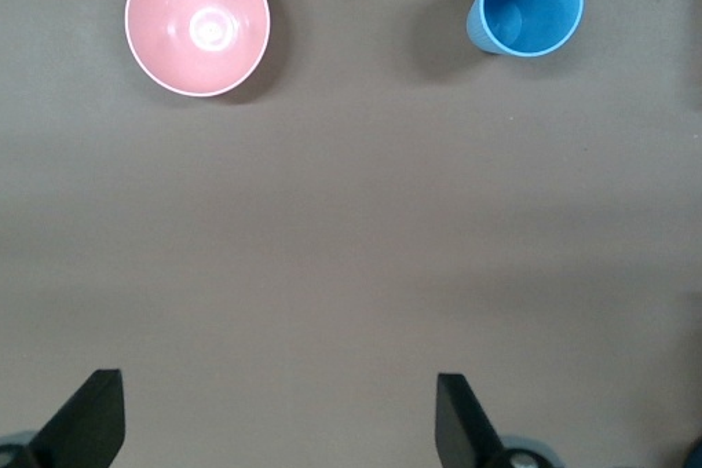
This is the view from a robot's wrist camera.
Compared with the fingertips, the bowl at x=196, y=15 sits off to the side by 0.11 metres to the left.
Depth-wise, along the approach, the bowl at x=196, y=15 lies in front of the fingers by 0.39 metres.
